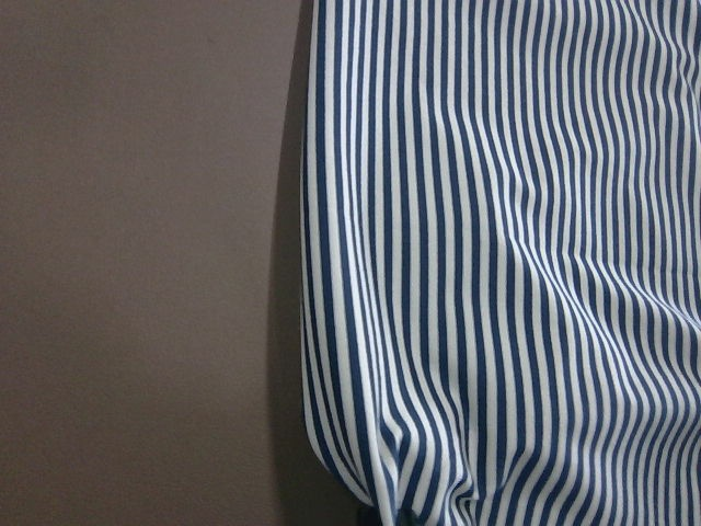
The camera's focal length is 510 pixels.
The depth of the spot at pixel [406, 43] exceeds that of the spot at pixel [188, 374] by 5 centimetres.
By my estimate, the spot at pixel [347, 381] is 16 centimetres from the camera.
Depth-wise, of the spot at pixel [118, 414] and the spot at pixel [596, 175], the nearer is the spot at pixel [118, 414].
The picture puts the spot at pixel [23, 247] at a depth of 15 centimetres.
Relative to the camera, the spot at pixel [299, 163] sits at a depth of 18 centimetres.
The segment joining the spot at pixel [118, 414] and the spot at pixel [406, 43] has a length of 17 centimetres.
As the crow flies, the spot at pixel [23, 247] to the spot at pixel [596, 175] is 22 centimetres.
